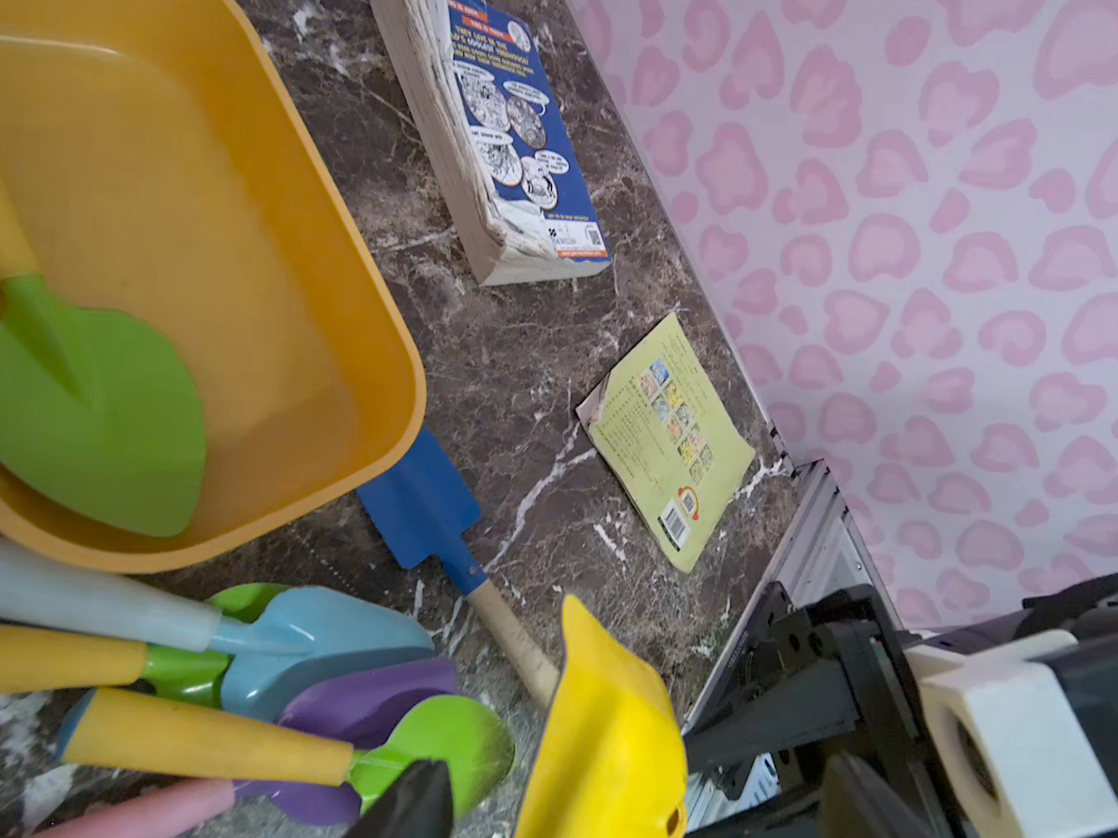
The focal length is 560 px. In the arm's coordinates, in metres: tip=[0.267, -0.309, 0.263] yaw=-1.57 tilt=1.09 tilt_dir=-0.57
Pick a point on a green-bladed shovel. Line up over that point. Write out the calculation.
Green-bladed shovel: pixel (86, 415)
Where the gripper would land: (542, 776)
Gap right in the image ≈ -0.085 m
Gap up in the image ≈ 0.119 m
Image right, in the arm's axes = (cos(yaw), sin(yaw)) = (cos(-1.57), sin(-1.57)) = (0.001, -1.000)
Image up, in the arm's axes = (-sin(yaw), cos(yaw)) = (1.000, 0.001)
Move = gap right × image right + gap up × image up = -0.085 × (0.001, -1.000) + 0.119 × (1.000, 0.001) = (0.119, 0.085) m
Target = tip + move = (0.267, -0.309) + (0.119, 0.085) = (0.386, -0.224) m
Distance to move = √(0.119² + 0.085²) = 0.146 m
Lined up before the move (within 0.02 m)? 0.146 ≥ 0.02, so no
